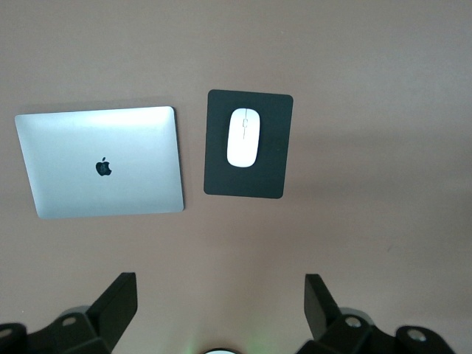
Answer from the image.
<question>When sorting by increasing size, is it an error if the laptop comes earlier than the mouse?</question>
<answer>yes</answer>
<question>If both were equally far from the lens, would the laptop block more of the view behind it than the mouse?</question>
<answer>yes</answer>
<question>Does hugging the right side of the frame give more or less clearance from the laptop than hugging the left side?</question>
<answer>more</answer>
